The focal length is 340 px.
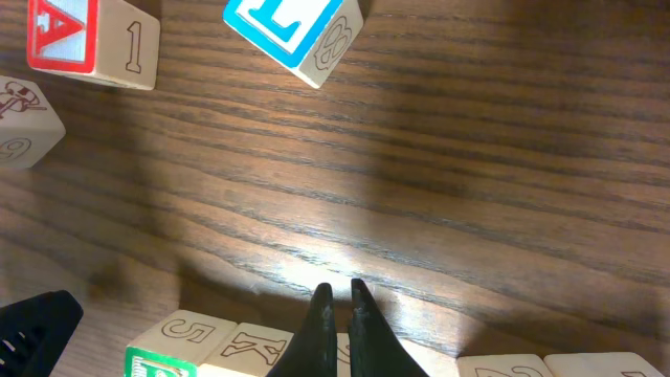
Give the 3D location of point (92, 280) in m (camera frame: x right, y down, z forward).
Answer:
(-0.113, 0.044, 0.159)

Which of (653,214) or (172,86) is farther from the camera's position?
(172,86)

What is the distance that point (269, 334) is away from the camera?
137mm

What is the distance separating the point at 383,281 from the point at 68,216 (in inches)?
5.85

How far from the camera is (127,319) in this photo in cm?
15.7

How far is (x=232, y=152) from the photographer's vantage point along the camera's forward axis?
13.9cm

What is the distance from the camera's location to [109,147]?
151 millimetres

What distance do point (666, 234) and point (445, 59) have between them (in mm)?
92

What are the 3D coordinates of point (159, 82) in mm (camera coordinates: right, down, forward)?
(-73, -44, 143)

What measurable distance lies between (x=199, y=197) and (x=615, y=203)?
6.06 inches

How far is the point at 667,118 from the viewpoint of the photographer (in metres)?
0.107

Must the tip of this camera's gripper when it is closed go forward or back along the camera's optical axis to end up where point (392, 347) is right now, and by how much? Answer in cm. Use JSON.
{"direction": "back", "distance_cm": 3.5}

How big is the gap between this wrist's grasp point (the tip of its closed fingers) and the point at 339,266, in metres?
0.039

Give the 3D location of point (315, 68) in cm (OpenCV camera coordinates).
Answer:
(-0.5, -3.9, 11.2)

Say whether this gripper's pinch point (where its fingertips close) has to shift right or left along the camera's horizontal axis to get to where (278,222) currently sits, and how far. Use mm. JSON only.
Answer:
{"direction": "left", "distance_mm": 21}

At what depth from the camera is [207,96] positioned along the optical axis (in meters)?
0.139

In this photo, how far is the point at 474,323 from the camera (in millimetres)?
125

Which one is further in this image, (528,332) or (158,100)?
(158,100)

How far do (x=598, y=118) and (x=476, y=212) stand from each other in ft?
0.161

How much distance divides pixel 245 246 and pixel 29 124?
0.104m

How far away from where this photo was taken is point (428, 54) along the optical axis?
12.0cm

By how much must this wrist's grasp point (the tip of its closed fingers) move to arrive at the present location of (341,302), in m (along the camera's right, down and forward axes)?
(0.004, 0.011, 0.040)

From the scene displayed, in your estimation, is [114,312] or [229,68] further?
[114,312]

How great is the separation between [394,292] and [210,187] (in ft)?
0.281

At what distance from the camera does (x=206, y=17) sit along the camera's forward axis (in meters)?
0.136
